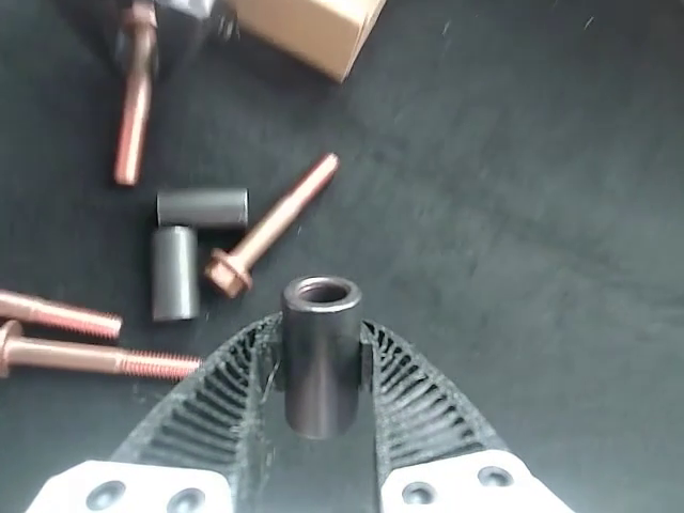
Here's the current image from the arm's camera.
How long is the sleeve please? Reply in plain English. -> Somewhere around 4.1cm.
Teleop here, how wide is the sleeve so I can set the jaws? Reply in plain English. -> Maybe 1.9cm.
